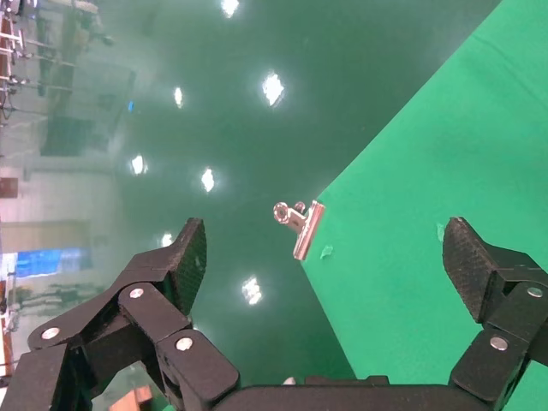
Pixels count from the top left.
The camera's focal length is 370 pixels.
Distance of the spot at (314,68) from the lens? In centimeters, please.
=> Approximately 43.4 centimeters.
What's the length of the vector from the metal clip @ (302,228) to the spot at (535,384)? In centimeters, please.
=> Approximately 27.5 centimeters.
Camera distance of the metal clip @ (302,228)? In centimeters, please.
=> Approximately 45.8 centimeters.
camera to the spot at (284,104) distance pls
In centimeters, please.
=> Approximately 47.7 centimeters.
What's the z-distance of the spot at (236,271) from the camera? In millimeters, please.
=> Approximately 578 millimeters.
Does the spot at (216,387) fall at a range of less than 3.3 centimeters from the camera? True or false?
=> False.
